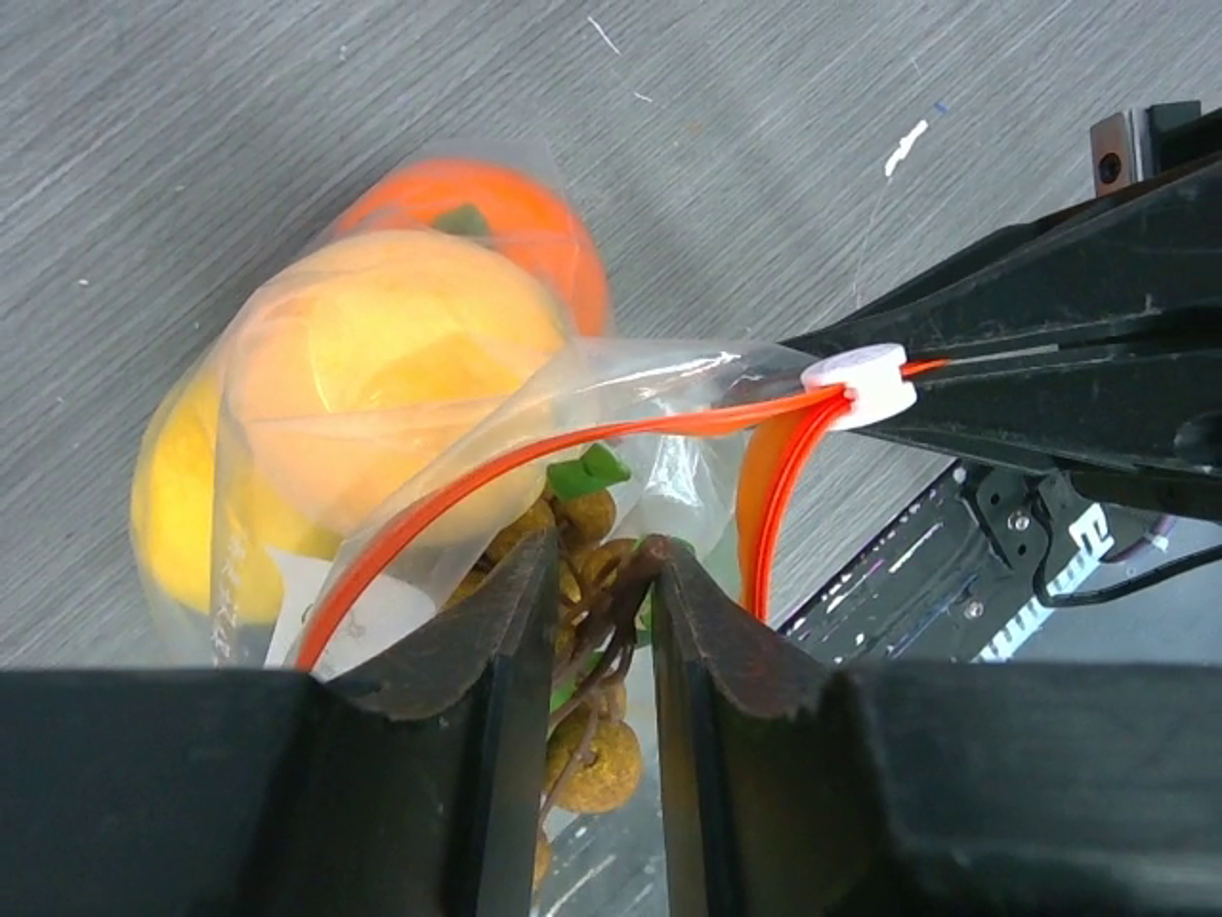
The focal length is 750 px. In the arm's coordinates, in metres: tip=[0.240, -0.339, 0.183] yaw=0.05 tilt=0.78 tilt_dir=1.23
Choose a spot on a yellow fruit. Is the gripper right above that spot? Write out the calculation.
Yellow fruit: at (392, 339)
Spot straight below the gripper: (583, 534)
Gap right in the picture ~ -0.036 m
Gap up in the picture ~ 0.040 m
Picture right, in the arm's axes = (cos(yaw), sin(yaw)) = (cos(0.05), sin(0.05)) = (0.999, 0.050)
Picture up, in the arm's axes = (-sin(yaw), cos(yaw)) = (-0.050, 0.999)
Move = gap right * picture right + gap up * picture up = -0.036 * (0.999, 0.050) + 0.040 * (-0.050, 0.999) = (-0.038, 0.038) m
Target = tip + move = (0.240, -0.339) + (-0.038, 0.038) = (0.202, -0.301) m
Length of the move = sqrt((-0.038)**2 + 0.038**2) = 0.054 m
Lined up (within 0.02 m)? 0.054 >= 0.02, so no
